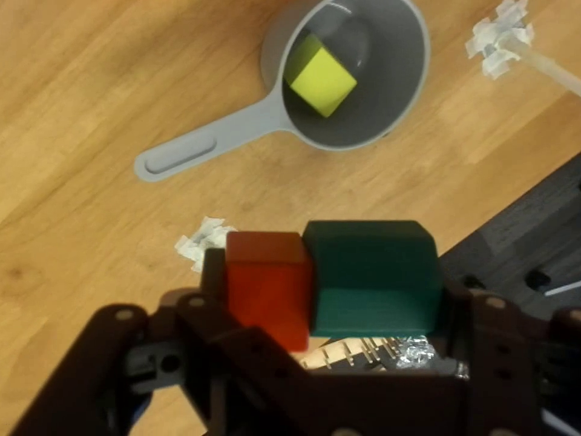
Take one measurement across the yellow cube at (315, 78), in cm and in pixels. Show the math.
Physical span ≈ 2.8 cm
Edge pixels: (299, 95), (335, 59)
Apparent span = √((335 − 299)² + (95 − 59)²) = 51 px
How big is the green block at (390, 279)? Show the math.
Physical span ≈ 3.9 cm
Edge pixels: (315, 279), (442, 279)
Apparent span = 442 − 315 = 127 px
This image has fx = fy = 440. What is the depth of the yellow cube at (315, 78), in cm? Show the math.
Depth = focal length × physical span ÷ apparent span = 440 × 2.8 ÷ 51 = 24.2 cm
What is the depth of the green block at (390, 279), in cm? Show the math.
Depth = focal length × physical span ÷ apparent span = 440 × 3.9 ÷ 127 = 13.5 cm
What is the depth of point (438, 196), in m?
0.371
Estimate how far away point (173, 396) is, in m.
0.425
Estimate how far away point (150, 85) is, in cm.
27.2
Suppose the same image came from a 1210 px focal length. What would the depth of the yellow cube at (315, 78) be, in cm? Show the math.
Depth = focal length × physical span ÷ apparent span = 1210 × 2.8 ÷ 51 = 66.4 cm
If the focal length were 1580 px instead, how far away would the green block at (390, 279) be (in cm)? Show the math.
Depth = focal length × physical span ÷ apparent span = 1580 × 3.9 ÷ 127 = 48.5 cm
